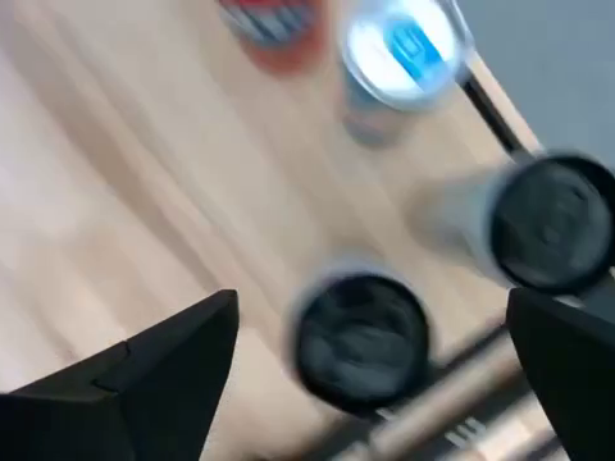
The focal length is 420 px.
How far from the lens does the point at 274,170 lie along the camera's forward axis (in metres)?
0.304

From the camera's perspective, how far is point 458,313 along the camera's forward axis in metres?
0.301

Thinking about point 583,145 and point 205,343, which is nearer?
point 205,343

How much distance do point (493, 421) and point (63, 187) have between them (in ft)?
1.351

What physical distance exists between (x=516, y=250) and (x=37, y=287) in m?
0.376

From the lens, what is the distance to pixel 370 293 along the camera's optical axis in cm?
15.7

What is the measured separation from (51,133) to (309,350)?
0.316 metres

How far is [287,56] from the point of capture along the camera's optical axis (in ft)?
0.883

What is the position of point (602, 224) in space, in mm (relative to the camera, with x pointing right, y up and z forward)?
(110, 2, 145)

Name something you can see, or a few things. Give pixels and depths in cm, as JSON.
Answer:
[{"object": "silver cans", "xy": [409, 51], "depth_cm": 16.4}]

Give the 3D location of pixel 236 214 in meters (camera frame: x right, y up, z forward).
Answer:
(-0.051, 0.012, 0.308)

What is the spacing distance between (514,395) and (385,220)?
0.617 ft

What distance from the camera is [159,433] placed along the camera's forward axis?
0.070 m

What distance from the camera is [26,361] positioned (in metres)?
0.369

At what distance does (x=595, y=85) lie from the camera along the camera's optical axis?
1082 millimetres

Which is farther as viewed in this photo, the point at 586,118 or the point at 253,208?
the point at 586,118

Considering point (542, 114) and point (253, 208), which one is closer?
point (253, 208)

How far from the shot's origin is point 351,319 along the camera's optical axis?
0.512ft
